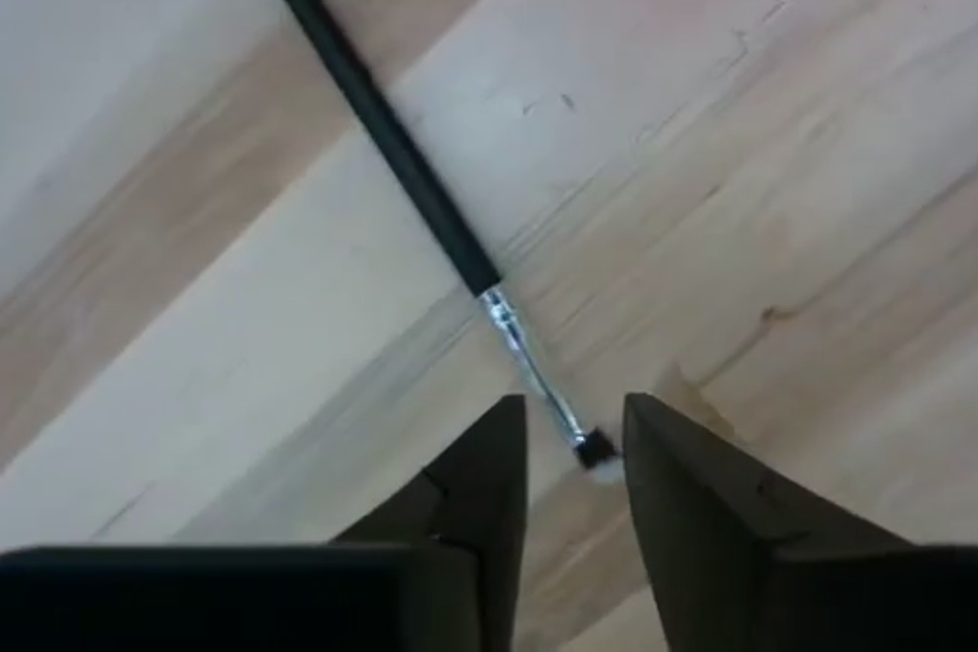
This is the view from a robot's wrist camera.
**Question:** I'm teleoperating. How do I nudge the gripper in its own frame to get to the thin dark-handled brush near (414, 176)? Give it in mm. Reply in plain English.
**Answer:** In the tool frame, the thin dark-handled brush near (414, 176) is offset from the fingertips by 36mm to the left, 38mm up and 45mm forward.

